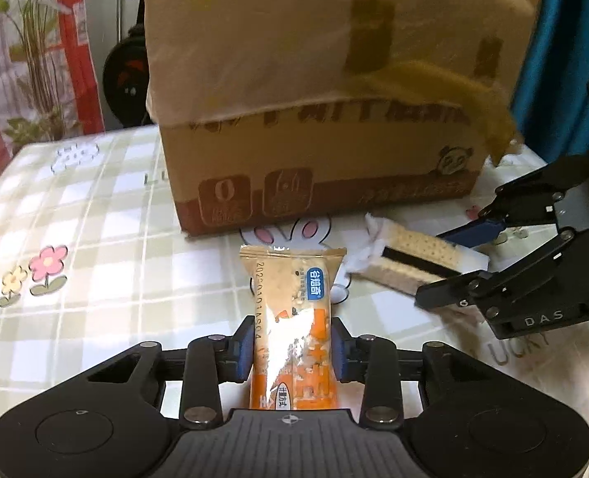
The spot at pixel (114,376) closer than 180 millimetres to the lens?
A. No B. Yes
B. Yes
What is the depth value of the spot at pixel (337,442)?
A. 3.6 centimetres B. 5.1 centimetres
B. 5.1 centimetres
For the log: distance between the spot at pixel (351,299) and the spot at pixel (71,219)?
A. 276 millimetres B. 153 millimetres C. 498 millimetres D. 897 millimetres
A. 276 millimetres
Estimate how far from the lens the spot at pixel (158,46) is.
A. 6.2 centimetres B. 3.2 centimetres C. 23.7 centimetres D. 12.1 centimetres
D. 12.1 centimetres
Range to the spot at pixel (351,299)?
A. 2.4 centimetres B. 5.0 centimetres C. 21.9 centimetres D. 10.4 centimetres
C. 21.9 centimetres
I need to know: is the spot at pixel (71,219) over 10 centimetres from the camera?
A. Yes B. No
A. Yes
